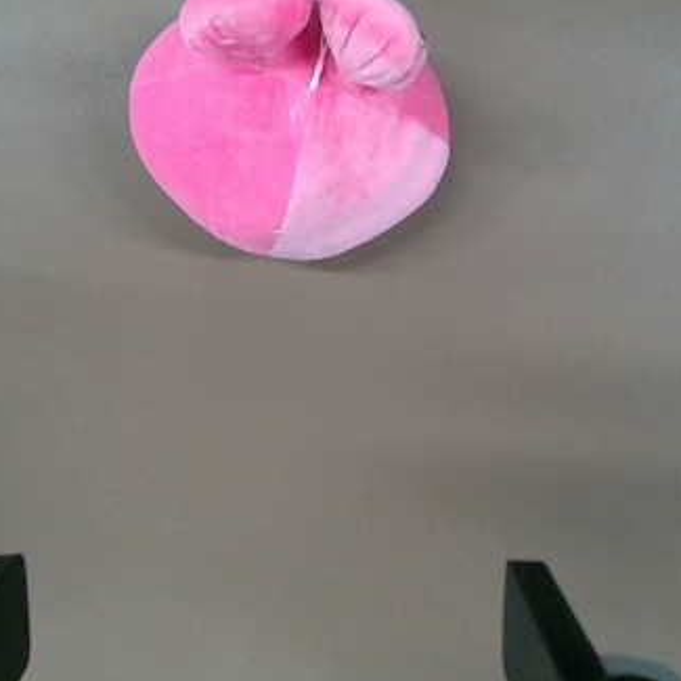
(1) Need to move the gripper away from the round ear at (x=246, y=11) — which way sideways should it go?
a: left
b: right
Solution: b: right
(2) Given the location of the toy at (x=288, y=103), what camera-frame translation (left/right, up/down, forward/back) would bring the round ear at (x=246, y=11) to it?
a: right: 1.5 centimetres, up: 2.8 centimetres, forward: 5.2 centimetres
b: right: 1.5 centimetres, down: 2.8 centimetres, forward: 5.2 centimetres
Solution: b: right: 1.5 centimetres, down: 2.8 centimetres, forward: 5.2 centimetres
